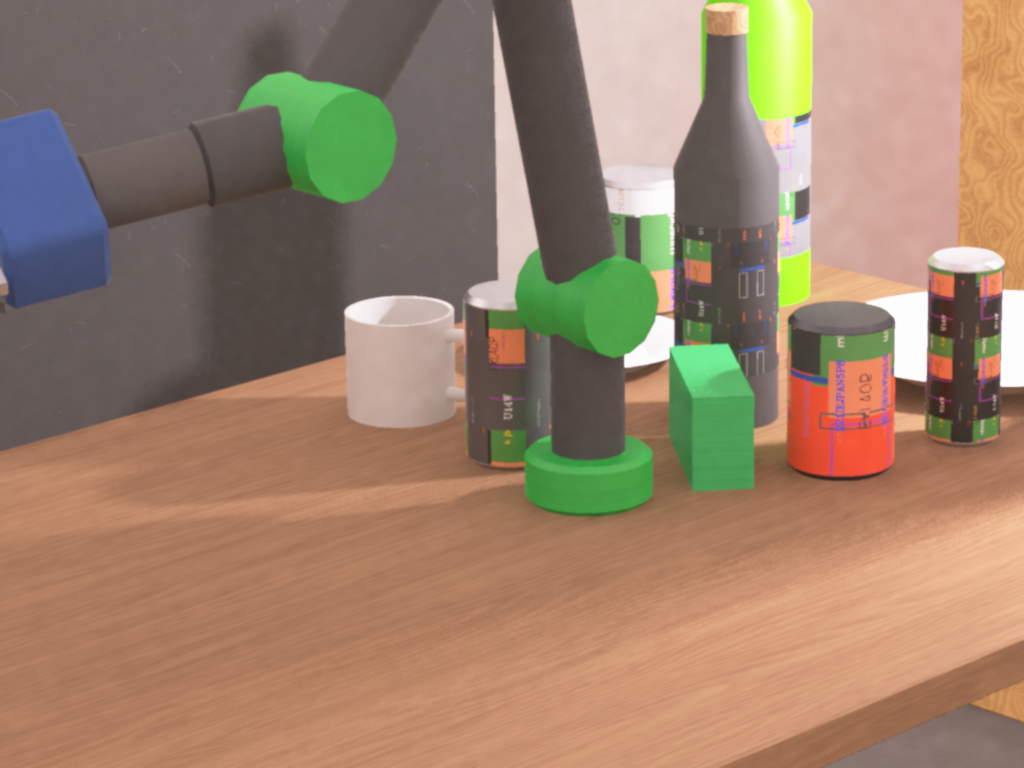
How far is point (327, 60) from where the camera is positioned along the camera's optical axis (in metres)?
2.09

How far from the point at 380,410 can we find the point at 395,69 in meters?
0.50

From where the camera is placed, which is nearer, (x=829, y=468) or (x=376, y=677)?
(x=376, y=677)

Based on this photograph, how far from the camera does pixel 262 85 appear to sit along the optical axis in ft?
6.87

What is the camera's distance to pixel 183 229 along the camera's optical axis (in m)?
3.02

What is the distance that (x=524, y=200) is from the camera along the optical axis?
5302 mm

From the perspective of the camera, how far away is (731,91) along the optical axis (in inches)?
98.49

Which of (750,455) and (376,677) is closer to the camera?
(376,677)

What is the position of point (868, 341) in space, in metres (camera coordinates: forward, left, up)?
(2.411, -0.242, 0.029)

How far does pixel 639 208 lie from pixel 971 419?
16.40 inches

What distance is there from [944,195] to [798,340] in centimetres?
304.0

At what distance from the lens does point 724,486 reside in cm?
242.7

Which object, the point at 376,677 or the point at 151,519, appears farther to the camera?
the point at 151,519

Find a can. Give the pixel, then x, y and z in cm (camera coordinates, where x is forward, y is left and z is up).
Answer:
[964, 347], at (248.1, -31.6, 2.5)

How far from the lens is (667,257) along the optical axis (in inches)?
111.25

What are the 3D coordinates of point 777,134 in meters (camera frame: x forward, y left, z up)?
(2.819, -0.211, 0.198)

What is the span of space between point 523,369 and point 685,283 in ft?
0.52

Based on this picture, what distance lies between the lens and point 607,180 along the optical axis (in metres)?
2.82

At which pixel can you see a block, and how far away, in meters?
[711,417], 2.411 meters
